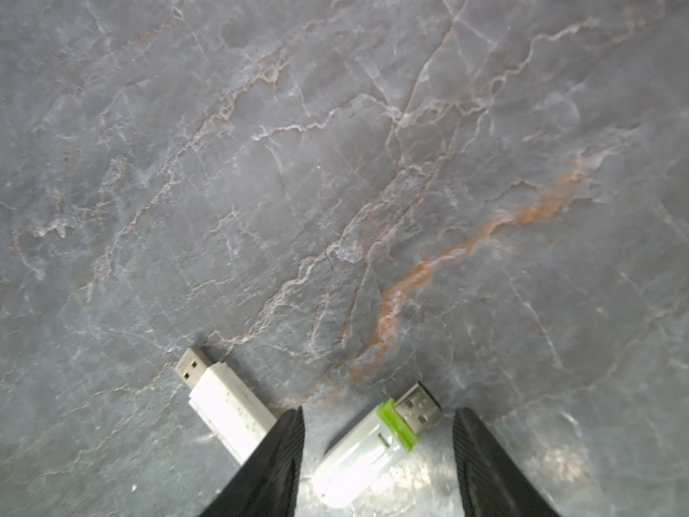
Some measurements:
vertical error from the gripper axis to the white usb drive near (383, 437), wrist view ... down: 0.7cm
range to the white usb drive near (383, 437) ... 9.8cm
